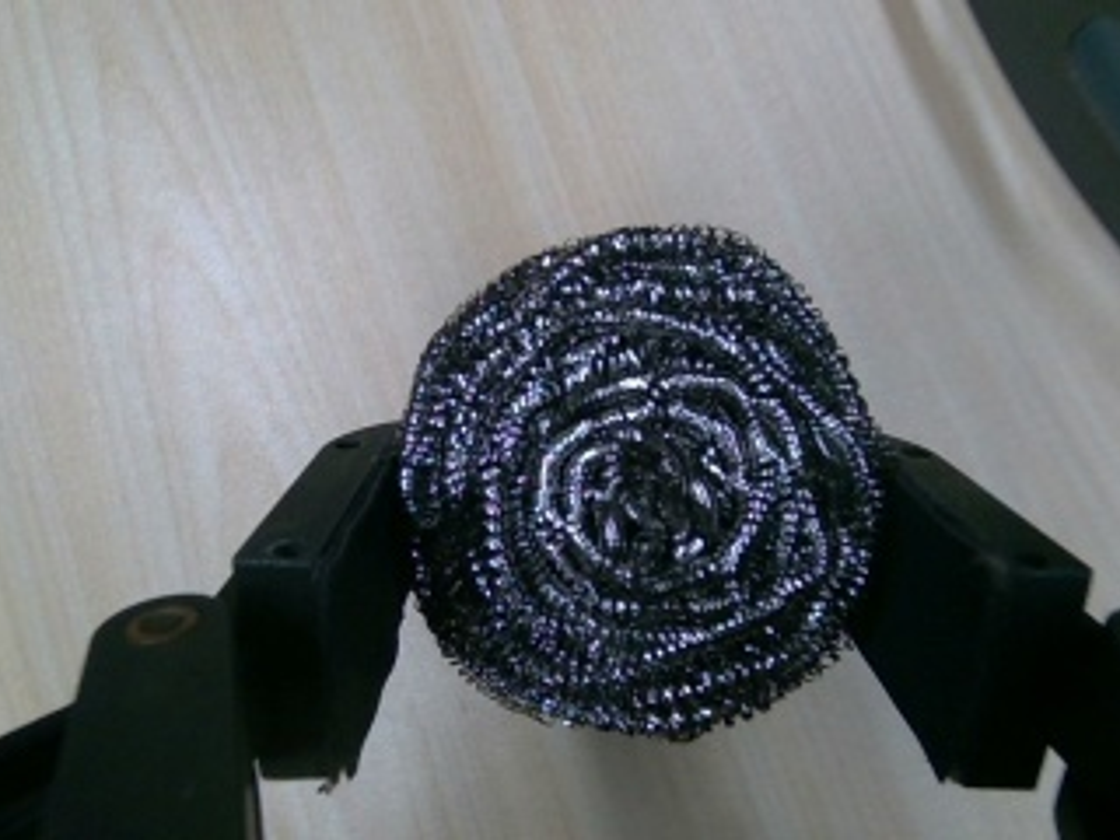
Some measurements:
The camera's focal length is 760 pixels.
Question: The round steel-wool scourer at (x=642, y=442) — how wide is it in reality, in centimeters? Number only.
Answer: 4.7

